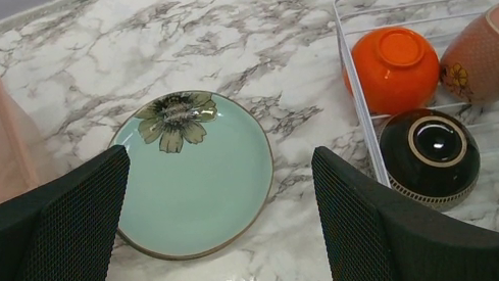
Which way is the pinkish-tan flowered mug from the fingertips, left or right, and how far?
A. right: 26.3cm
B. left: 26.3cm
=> A
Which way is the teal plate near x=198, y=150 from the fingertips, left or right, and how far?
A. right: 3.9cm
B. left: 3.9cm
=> B
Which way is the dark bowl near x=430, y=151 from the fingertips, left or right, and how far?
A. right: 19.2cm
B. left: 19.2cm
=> A
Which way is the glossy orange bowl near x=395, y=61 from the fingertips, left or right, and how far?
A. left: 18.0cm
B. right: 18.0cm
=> B
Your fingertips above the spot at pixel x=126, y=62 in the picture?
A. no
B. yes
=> A
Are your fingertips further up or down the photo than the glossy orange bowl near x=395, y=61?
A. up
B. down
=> B
